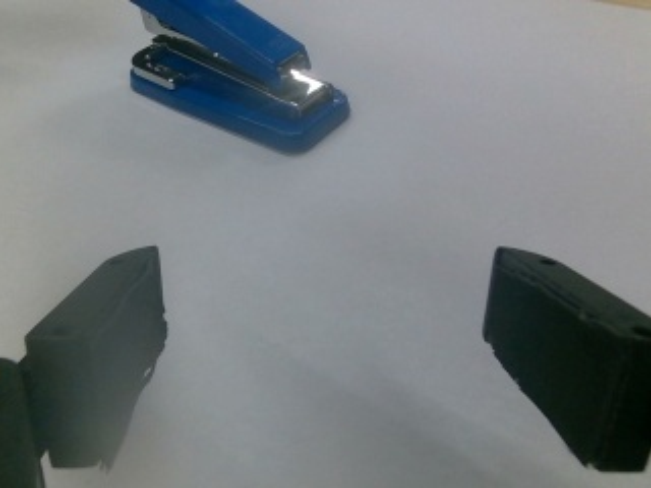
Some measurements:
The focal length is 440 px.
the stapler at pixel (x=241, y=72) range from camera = 0.221m
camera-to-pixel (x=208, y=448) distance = 0.124m
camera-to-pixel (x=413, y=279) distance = 0.163m
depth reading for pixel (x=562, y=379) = 0.079m
